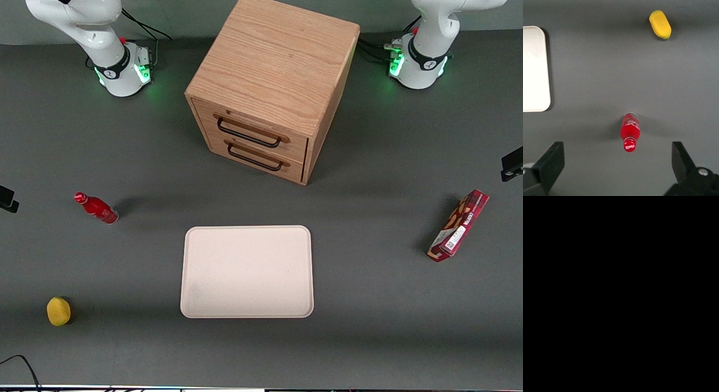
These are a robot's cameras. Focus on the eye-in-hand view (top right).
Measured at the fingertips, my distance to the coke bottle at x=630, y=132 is 301mm.
